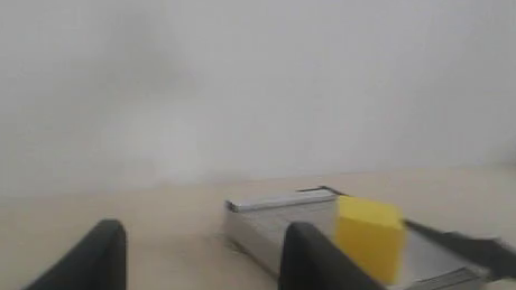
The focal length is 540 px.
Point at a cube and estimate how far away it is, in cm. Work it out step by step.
Position in the image: (369, 232)
Opposite edges: (334, 235), (403, 245)
Size in pixels = sqrt((403 - 334)^2 + (245 - 235)^2) = 70 px
Actual size ≈ 6.5 cm
Depth = focal length * actual size / size in pixels = 540 * 6.5 / 70 = 50.1 cm
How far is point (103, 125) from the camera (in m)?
0.701
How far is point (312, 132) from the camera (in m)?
0.884
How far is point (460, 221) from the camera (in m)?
0.810
